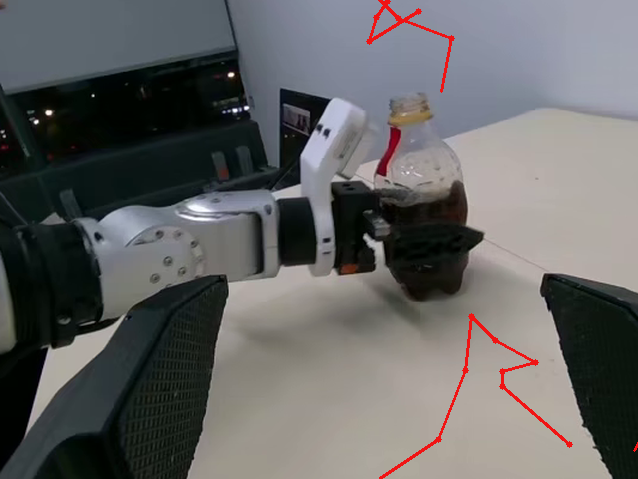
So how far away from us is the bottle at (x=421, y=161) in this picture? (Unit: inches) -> 13.2
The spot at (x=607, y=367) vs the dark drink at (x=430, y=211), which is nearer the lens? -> spot at (x=607, y=367)
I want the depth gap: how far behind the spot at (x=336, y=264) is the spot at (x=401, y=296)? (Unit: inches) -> 2.1
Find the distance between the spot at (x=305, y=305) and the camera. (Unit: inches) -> 15.4
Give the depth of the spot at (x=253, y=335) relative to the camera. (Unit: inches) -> 14.5
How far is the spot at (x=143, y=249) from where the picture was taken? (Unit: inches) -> 10.2
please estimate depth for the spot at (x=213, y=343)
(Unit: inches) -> 3.7
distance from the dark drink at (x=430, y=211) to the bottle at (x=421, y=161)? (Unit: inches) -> 1.4
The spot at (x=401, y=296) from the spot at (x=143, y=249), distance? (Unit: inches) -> 8.2
